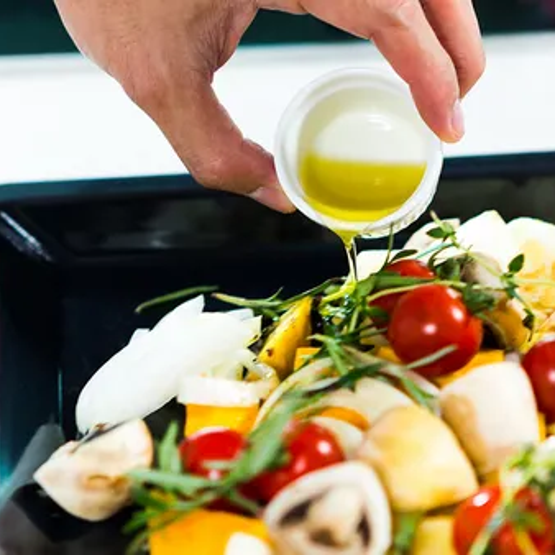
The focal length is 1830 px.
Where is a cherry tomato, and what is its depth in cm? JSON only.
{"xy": [434, 329], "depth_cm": 57.9}
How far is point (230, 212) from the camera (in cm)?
76.1
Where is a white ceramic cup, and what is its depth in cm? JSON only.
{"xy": [358, 105], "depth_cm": 66.8}
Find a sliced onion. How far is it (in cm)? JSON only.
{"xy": [161, 363], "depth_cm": 65.8}
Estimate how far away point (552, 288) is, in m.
0.658
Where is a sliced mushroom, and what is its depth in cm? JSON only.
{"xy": [97, 470], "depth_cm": 57.2}
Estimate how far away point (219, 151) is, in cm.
67.9
